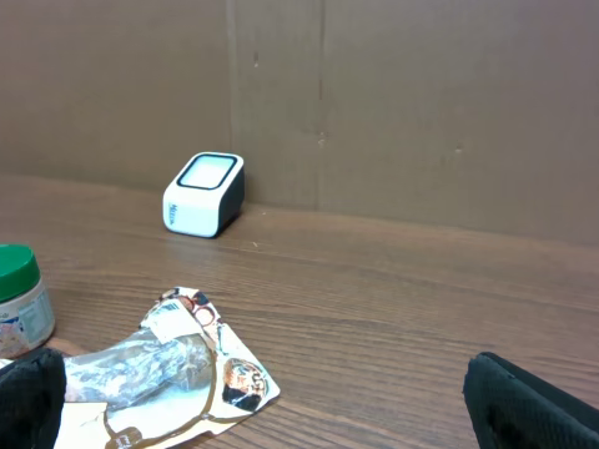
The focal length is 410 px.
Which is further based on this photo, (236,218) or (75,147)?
(75,147)

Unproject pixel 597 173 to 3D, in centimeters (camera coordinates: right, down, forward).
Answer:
(37.7, -6.4, 53.4)

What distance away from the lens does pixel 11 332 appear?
1.083 feet

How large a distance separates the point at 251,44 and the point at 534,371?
0.528m

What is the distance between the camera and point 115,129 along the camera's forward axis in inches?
28.72

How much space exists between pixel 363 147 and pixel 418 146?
0.077m

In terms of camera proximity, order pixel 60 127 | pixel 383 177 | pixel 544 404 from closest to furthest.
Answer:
pixel 544 404 → pixel 383 177 → pixel 60 127

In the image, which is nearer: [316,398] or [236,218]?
[316,398]

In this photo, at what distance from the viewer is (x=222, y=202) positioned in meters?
0.555

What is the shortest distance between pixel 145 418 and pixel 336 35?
1.656ft

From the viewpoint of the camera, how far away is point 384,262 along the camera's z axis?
20.22 inches

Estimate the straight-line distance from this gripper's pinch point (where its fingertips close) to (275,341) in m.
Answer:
0.294

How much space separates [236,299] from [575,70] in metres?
0.478

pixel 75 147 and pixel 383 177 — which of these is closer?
pixel 383 177

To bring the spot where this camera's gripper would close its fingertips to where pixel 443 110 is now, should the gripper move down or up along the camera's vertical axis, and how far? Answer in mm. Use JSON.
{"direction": "up", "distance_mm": 187}

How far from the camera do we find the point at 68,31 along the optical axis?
67.9cm

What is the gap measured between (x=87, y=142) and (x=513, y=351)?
0.775 m

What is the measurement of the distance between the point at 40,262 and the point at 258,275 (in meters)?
0.283

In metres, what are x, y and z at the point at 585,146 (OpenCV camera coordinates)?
(0.357, -0.097, 0.524)

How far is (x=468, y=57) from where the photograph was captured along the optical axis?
1.705 feet

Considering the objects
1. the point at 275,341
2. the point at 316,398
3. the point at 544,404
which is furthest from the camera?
the point at 275,341

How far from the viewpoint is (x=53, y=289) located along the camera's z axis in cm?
44.2

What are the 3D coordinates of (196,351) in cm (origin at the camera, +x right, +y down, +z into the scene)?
(-8.3, 10.1, 31.9)

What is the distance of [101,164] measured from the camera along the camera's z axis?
2.551 feet

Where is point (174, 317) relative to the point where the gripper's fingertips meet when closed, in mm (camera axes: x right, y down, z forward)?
(-102, 46, 248)

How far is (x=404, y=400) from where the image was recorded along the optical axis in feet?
1.054

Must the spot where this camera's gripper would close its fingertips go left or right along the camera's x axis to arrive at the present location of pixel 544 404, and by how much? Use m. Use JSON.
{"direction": "right", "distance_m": 0.049}
